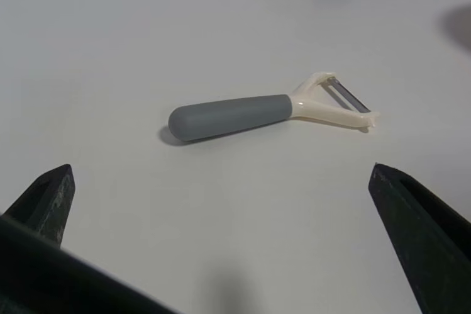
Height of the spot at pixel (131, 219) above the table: 0mm
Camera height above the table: 171mm
